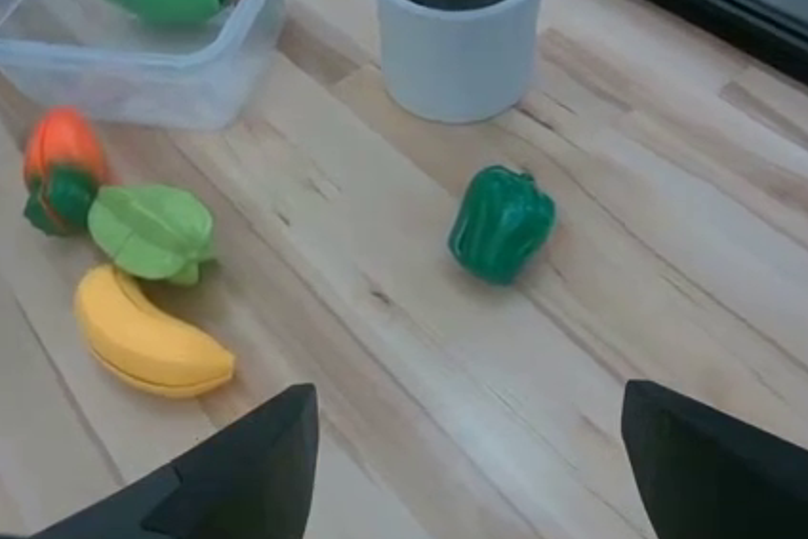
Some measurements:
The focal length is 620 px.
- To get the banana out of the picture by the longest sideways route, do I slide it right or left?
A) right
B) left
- A)
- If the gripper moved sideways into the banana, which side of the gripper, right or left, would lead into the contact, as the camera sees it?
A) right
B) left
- B)
